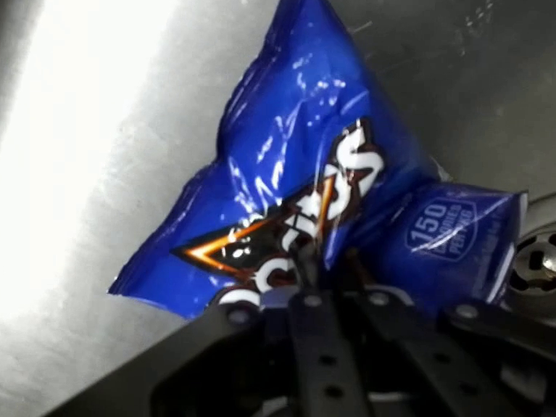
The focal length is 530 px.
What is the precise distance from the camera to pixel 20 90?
0.193 metres

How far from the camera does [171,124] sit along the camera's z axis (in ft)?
0.654

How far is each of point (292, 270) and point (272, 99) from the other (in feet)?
0.160

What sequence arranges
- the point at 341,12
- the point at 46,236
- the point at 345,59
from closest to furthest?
the point at 345,59
the point at 341,12
the point at 46,236

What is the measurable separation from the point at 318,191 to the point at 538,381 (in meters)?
0.068

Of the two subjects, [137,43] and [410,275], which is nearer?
[410,275]

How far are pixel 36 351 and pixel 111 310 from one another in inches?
1.73

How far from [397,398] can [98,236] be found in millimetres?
154

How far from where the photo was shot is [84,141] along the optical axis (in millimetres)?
201

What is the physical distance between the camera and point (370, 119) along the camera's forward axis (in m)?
0.145

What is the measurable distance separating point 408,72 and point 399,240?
6.8 centimetres

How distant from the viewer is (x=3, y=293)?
0.225 metres

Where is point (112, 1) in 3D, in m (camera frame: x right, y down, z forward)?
(-0.058, -0.073, 0.183)

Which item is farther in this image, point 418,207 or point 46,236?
point 46,236

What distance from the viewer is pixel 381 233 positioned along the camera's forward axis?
0.527ft

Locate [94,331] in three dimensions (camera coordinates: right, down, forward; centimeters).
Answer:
(-8.4, 5.6, 23.3)

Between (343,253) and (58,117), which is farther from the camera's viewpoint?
(58,117)

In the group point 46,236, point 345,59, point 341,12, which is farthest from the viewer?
point 46,236

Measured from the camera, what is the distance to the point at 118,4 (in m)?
0.184

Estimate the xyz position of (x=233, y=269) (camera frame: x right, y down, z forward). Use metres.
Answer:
(-0.013, 0.018, 0.156)

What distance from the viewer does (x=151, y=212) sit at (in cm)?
21.2

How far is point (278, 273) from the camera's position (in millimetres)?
154

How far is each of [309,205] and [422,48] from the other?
79 millimetres
